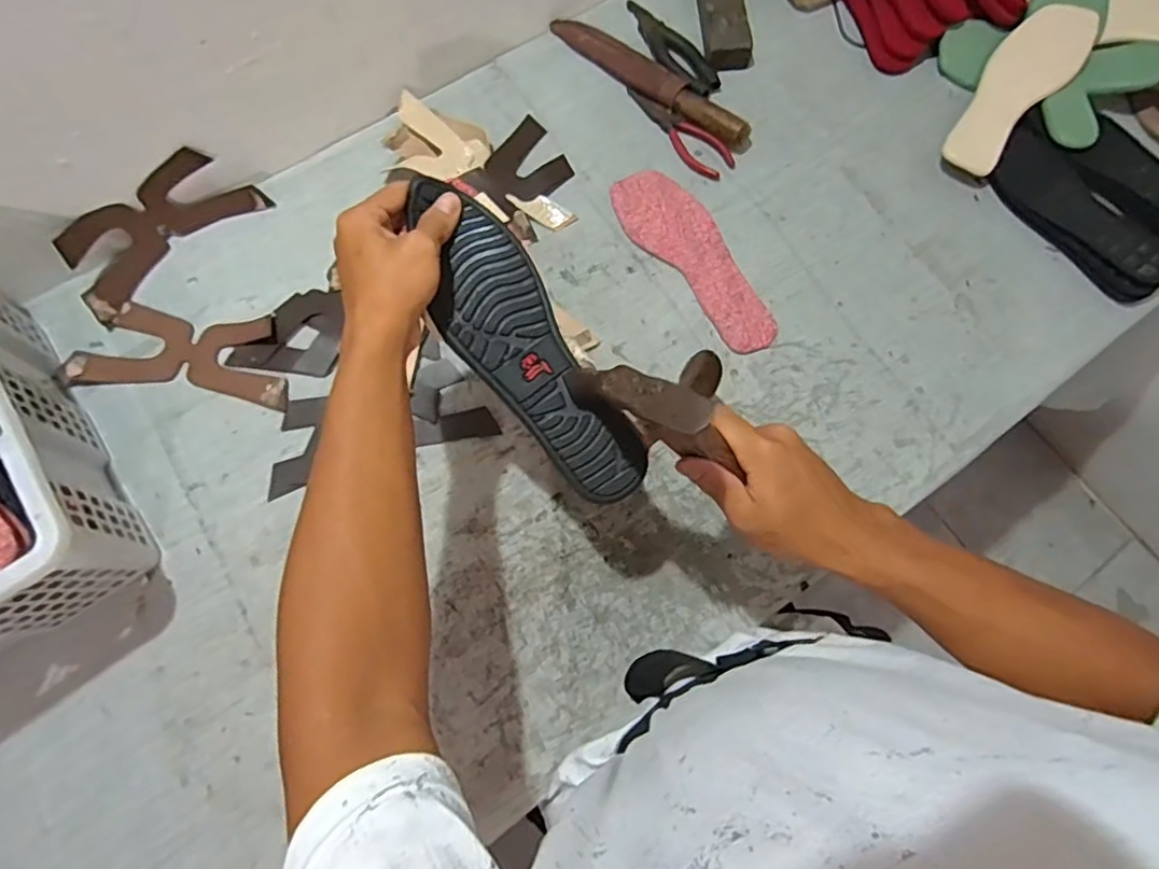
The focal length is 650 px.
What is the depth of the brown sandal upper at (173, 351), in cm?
64.9
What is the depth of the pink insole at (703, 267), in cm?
70.3
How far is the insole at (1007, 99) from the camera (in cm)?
73.8
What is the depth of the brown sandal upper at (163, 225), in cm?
66.1
